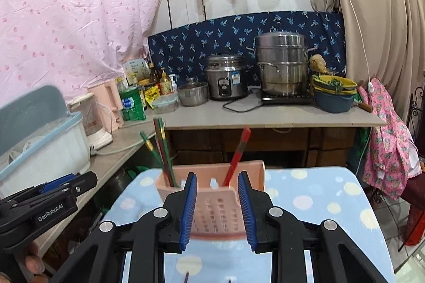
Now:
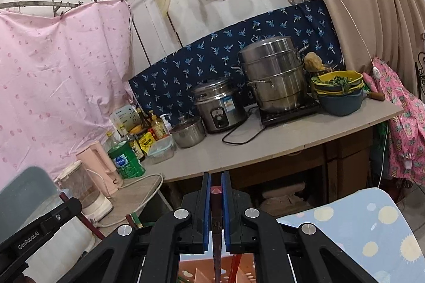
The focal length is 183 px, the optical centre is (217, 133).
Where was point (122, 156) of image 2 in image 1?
[130, 99]
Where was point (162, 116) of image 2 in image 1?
[170, 76]
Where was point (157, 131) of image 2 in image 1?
[163, 87]
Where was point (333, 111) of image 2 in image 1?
[324, 107]
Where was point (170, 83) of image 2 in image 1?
[186, 48]
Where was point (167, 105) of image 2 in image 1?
[177, 67]
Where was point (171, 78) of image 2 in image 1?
[188, 44]
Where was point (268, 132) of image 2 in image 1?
[264, 109]
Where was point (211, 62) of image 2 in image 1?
[228, 39]
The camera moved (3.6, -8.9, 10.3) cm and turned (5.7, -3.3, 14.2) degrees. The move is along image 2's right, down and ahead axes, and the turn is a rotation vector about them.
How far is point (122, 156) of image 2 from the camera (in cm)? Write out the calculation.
Same point in image 1: (130, 99)
Lens distortion: too large to triangulate
Depth ~ 77.3 cm
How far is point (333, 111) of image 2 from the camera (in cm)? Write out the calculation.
Same point in image 1: (324, 107)
Lens distortion: too large to triangulate
Depth ~ 64.3 cm
